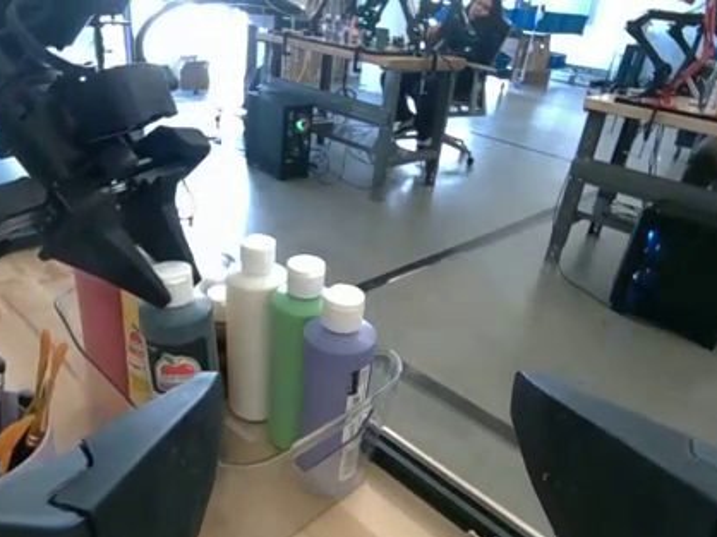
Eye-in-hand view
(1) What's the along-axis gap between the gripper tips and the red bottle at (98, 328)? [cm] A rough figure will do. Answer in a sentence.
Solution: It's 31 centimetres.
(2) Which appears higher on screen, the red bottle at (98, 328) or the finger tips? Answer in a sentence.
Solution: The red bottle at (98, 328) is higher in the 2D image.
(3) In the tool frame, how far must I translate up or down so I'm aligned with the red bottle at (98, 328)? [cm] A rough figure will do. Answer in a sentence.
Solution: It's 11 centimetres down.
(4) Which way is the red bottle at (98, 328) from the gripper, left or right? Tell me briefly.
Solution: Left!
